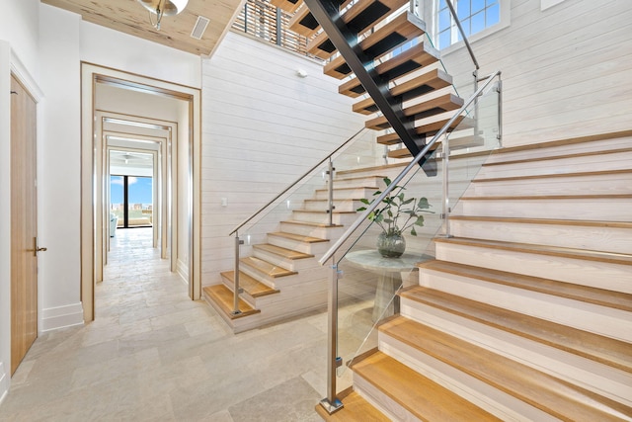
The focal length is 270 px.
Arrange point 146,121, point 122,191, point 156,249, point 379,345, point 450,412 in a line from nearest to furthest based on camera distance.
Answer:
point 450,412
point 379,345
point 146,121
point 156,249
point 122,191

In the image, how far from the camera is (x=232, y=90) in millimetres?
3713

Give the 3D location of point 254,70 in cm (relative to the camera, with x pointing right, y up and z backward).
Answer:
(-89, 202, -391)

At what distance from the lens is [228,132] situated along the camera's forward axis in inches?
145

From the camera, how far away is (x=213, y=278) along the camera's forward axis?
3621mm

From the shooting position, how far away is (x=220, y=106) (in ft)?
11.9

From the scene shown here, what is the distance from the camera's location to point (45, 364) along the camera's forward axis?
2.11 meters

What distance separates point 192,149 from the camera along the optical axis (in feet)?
11.5

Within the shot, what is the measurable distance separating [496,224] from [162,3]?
3226 mm

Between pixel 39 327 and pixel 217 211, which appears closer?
pixel 39 327

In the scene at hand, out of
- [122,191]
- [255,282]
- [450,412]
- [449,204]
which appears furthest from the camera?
[122,191]

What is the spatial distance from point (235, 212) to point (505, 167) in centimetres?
323

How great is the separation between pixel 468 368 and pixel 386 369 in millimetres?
468

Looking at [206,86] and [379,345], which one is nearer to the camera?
[379,345]

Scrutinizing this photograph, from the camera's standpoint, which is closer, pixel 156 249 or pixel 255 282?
pixel 255 282

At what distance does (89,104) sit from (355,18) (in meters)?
2.80

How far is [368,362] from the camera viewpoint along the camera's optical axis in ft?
5.69

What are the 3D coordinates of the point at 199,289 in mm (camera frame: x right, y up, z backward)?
(-1496, -1006, -3508)

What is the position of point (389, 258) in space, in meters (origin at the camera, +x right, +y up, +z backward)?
(0.60, -0.39, -2.22)

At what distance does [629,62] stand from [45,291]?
6.48 metres

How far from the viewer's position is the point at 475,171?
2836mm

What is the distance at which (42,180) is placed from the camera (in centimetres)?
262

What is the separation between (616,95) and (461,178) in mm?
2230
